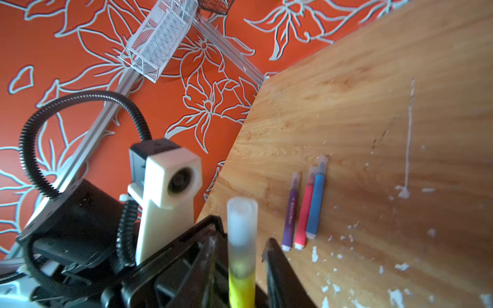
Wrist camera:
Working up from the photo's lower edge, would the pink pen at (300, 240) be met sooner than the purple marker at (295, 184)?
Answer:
yes
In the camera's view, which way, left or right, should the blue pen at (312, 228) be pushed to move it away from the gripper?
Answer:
right
